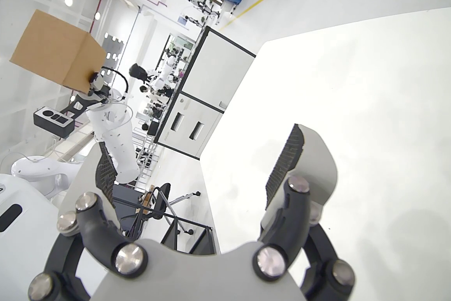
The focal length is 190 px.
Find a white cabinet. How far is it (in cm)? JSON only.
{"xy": [192, 118], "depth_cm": 111.0}
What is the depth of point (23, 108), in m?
4.01
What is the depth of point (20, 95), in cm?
387.4
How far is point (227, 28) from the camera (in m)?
4.21
